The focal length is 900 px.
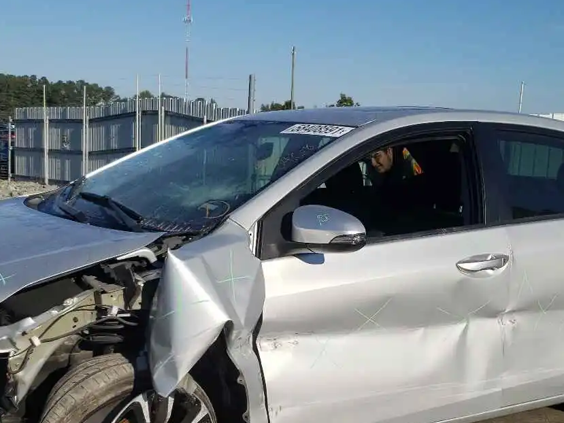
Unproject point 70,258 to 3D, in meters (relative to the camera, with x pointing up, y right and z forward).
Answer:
(-0.18, -0.81, 3.41)

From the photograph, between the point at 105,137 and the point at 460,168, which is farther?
the point at 105,137

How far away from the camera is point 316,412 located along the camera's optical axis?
366 centimetres

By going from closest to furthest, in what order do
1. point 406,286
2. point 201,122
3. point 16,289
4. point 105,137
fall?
1. point 16,289
2. point 406,286
3. point 201,122
4. point 105,137

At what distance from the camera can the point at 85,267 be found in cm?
338

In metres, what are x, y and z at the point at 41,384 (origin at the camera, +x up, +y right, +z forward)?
(-0.68, -0.94, 3.45)

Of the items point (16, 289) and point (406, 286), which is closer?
point (16, 289)

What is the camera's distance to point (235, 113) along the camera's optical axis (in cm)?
1458

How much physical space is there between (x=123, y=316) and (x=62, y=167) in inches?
722

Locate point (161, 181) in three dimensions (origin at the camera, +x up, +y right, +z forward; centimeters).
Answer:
(15, -59, 440)

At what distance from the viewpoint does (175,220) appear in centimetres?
386

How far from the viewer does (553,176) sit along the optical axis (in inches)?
185

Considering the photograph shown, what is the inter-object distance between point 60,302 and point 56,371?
0.30 metres

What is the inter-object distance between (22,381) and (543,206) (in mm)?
2656

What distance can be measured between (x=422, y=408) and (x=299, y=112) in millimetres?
1682

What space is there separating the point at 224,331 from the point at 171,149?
5.44ft

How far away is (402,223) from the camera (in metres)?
4.03

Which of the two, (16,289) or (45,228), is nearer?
(16,289)

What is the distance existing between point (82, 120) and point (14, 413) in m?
17.5

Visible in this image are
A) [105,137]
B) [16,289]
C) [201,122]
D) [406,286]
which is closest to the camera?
[16,289]

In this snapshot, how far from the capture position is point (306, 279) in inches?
143

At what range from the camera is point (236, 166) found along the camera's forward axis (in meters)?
4.21

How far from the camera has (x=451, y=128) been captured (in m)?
4.36
